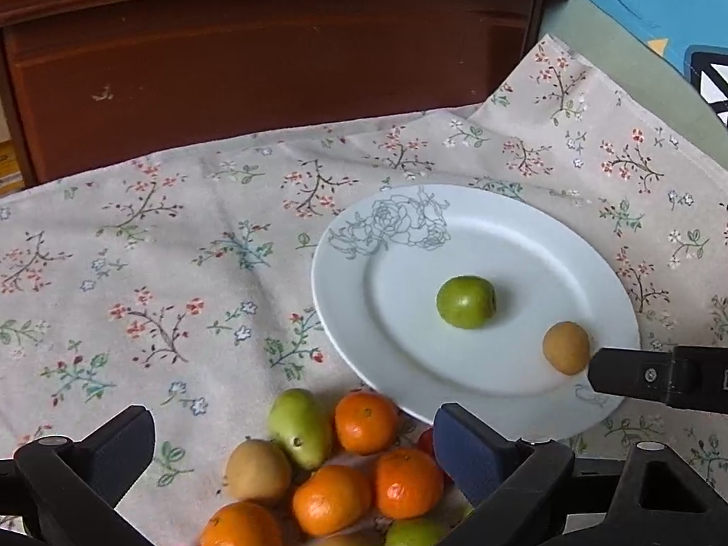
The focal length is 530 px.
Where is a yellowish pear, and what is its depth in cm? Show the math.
Pixel: (257, 470)
Opposite edges: (225, 467), (294, 475)
Span in pixels = sqrt((294 - 225)^2 + (475 - 467)^2) = 69 px
Actual span: about 2.8 cm
Distance = focal length * actual span / span in pixels = 530 * 2.8 / 69 = 21.5 cm
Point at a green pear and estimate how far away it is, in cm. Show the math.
Pixel: (300, 426)
Opposite edges: (275, 400), (330, 456)
Span in pixels = sqrt((330 - 275)^2 + (456 - 400)^2) = 78 px
Actual span: about 3.4 cm
Distance = focal length * actual span / span in pixels = 530 * 3.4 / 78 = 23.1 cm
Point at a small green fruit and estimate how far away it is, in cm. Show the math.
Pixel: (465, 300)
Opposite edges: (465, 276), (465, 329)
Span in pixels = 329 - 276 = 53 px
Actual span: about 2.9 cm
Distance = focal length * actual span / span in pixels = 530 * 2.9 / 53 = 29.0 cm
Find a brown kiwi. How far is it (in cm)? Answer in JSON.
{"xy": [567, 348], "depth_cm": 24.7}
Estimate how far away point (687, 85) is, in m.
0.286
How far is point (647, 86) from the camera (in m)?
0.323
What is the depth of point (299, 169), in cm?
36.7
